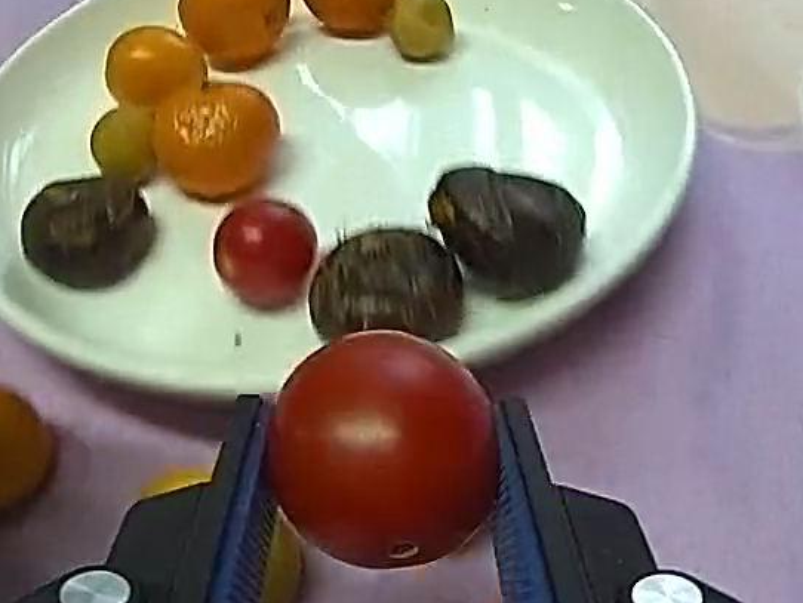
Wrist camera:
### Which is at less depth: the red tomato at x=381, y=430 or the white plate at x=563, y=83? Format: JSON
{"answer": "red tomato"}

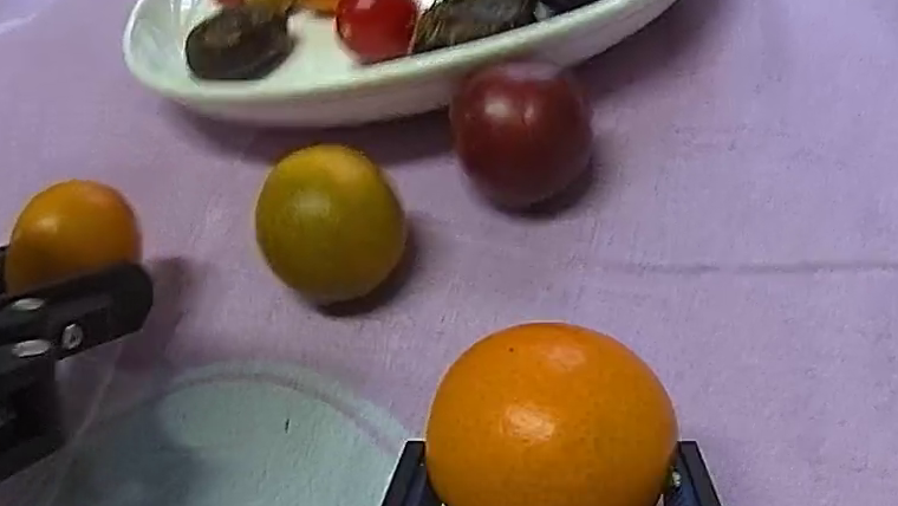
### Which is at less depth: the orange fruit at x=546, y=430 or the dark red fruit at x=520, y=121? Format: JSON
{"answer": "orange fruit"}

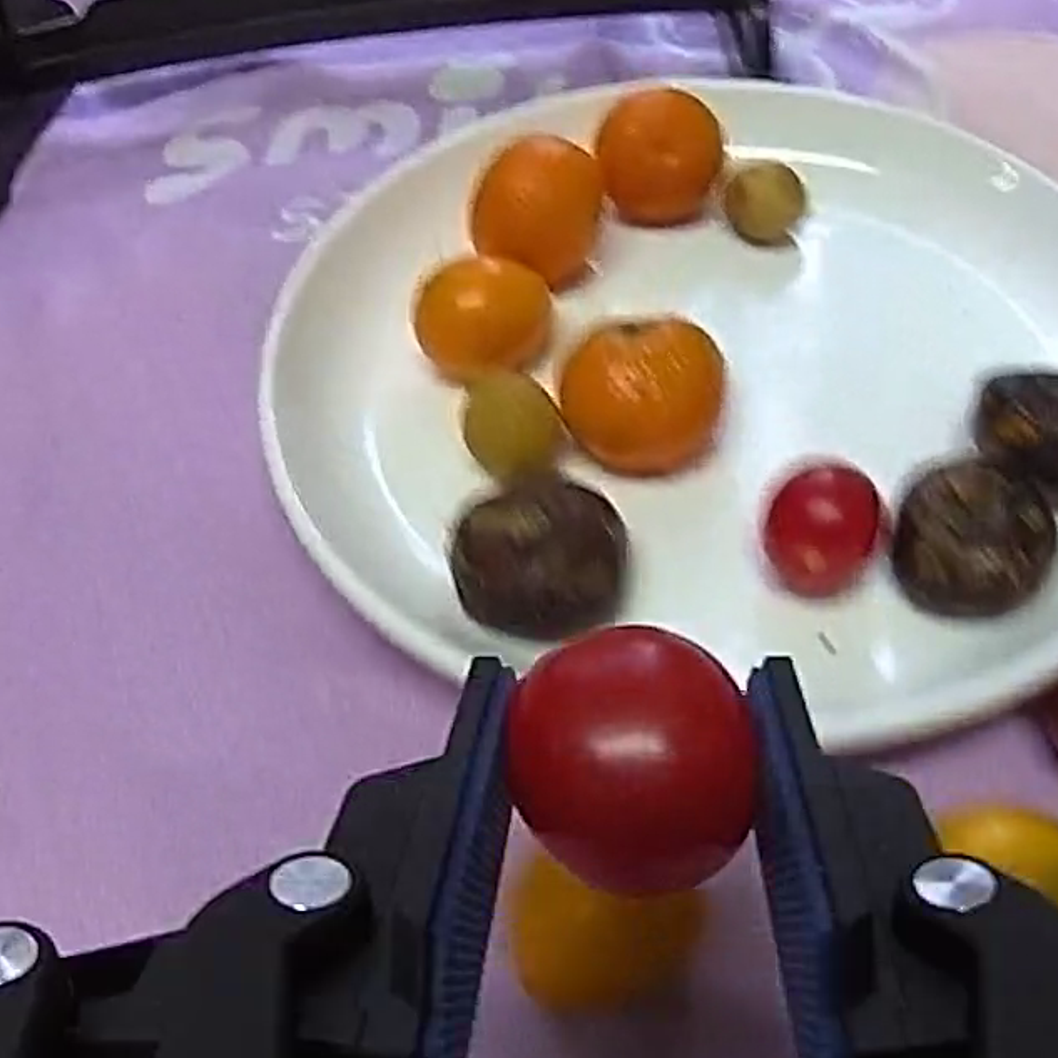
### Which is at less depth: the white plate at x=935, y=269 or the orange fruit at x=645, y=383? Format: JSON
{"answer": "orange fruit"}

